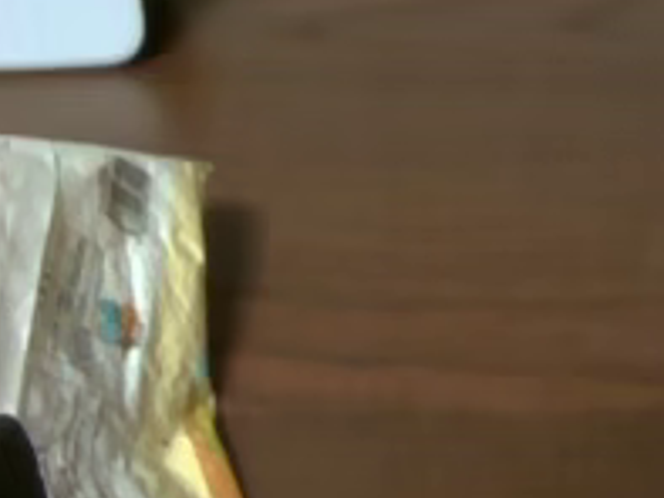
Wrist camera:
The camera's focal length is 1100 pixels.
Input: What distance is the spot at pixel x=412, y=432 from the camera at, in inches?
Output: 12.5in
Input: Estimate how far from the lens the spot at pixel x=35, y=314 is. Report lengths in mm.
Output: 295mm
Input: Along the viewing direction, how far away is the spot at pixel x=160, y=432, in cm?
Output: 31.6cm
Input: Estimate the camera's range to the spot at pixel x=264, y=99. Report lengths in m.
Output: 0.475m
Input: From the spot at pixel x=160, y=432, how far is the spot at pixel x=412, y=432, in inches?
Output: 2.6in
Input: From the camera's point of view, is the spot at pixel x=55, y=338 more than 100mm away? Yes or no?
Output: Yes
